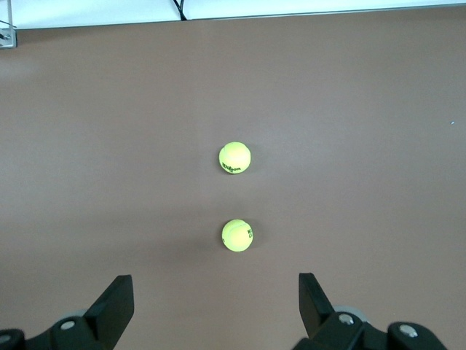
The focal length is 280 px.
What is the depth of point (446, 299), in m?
0.644
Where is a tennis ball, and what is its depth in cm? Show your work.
Pixel: (237, 232)
Endpoints: (226, 224), (248, 246)
Apparent span = sqrt((248 - 226)^2 + (246 - 224)^2) = 31 px
Actual span: about 6.6 cm
Depth = focal length * actual span / apparent span = 280 * 6.6 / 31 = 59.6 cm
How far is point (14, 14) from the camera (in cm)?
62.1
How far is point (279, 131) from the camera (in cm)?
64.3
